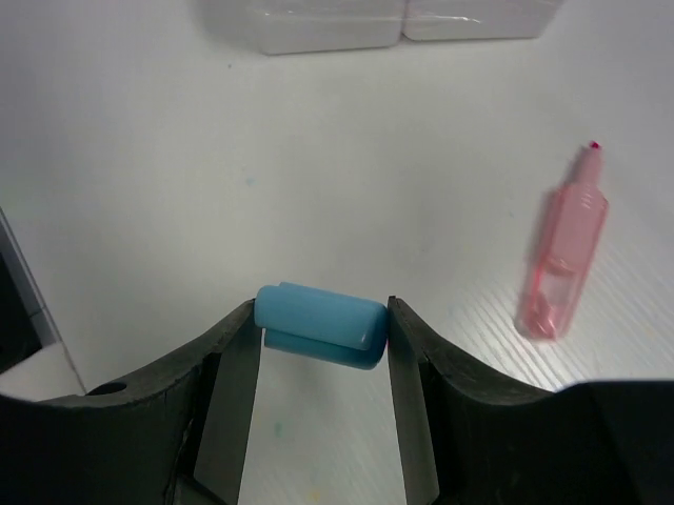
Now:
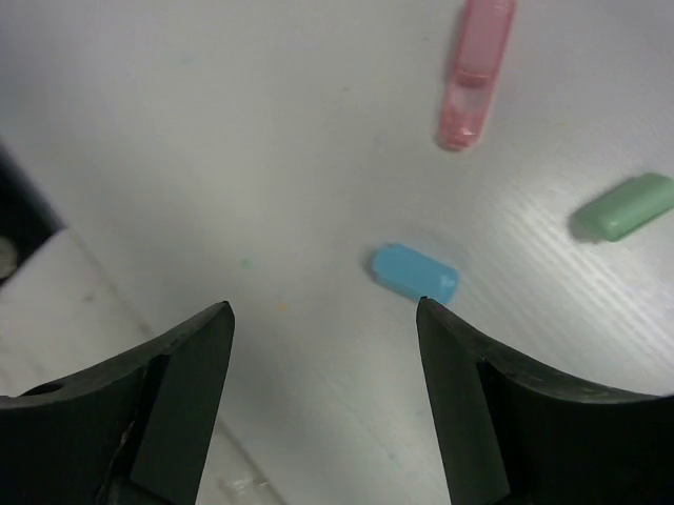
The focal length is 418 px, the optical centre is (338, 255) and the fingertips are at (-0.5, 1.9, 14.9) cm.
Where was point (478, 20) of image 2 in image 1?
[571, 212]
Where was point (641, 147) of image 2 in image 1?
out of view
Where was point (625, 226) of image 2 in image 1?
out of view
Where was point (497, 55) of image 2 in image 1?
[588, 251]
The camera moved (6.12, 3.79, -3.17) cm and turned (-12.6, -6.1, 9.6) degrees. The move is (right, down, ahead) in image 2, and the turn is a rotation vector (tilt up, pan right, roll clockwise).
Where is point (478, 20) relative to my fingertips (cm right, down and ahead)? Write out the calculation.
Same point in image 1: (571, 212)
Lens distortion: small
Without the rotation = (571, 212) rotated by (12.6, 6.1, -9.6) degrees = (630, 60)
Parallax in x = 630 - 478 = 152 px
Pixels from centre = 630 - 338 = 292 px
Depth = (focal length * move right - pixels from centre * move ahead) / parallax = (418 * 6.12 - 292 * (-3.17)) / 152 = (2558.16 - (-925.64)) / 152 = 3483.8 / 152 = 22.9 cm
Right of the camera: about 7.8 cm
Down from the camera: about -13.0 cm
Offset = (right, down, depth) - fingertips = (7.8, -13.0, 22.9) - (-0.5, 1.9, 14.9) = (8.3, -14.9, 8.0) cm
If I closed now, would that point be between the fingertips? no
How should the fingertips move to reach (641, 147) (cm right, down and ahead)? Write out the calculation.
Same point in image 1: out of view, so can't triangulate
Depth by eye: about 22.0 cm
Right of the camera: about 16.2 cm
Down from the camera: about -5.8 cm
Offset = (right, down, depth) - fingertips = (16.2, -5.8, 22.0) - (-0.5, 1.9, 14.9) = (16.7, -7.7, 7.1) cm
If I closed now, would that point be between the fingertips? no
